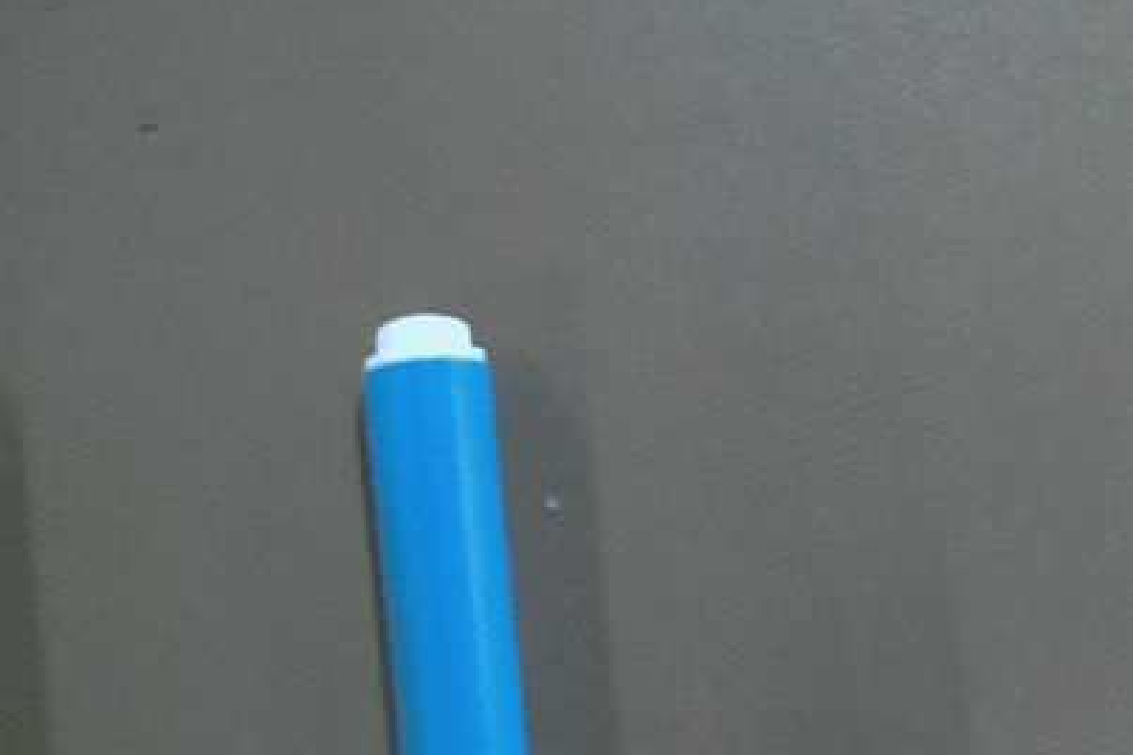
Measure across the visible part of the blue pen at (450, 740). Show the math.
True size ≈ 1.5 cm
Edges: (400, 746), (523, 733)
Apparent size = √((523 − 400)² + (746 − 733)²) = 124 px
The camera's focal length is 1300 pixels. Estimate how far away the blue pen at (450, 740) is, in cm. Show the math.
Depth = focal length × true size / apparent size = 1300 × 1.5 / 124 = 15.7 cm
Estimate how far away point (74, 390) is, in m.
0.171
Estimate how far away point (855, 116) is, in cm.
16.9
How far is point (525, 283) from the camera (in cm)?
16.9
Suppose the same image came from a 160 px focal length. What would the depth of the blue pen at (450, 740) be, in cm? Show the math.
Depth = focal length × true size / apparent size = 160 × 1.5 / 124 = 1.9 cm
